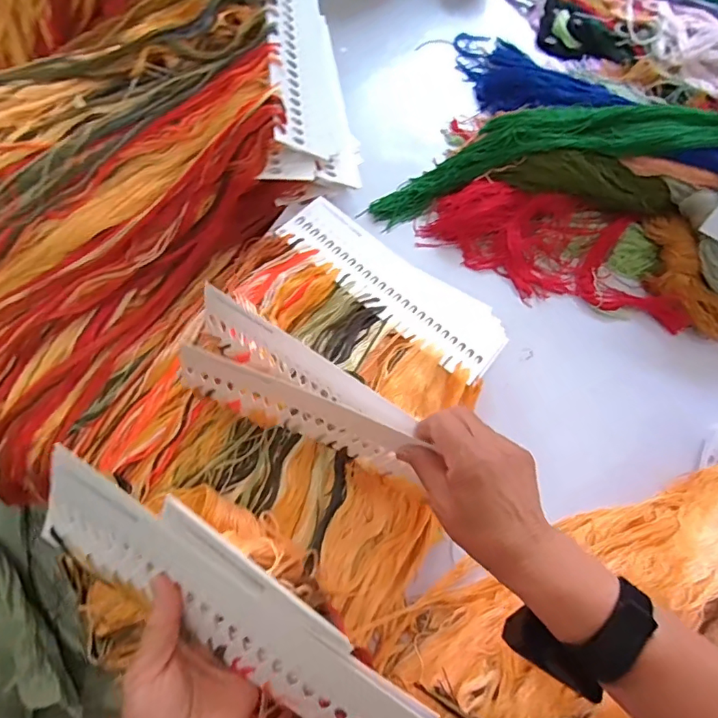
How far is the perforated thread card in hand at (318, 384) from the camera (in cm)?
41.1
